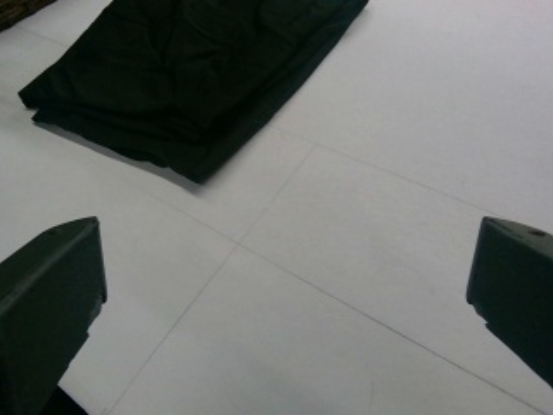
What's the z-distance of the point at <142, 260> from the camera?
0.210 m.
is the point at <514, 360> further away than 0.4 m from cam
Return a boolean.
False
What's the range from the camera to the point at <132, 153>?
0.254 m.
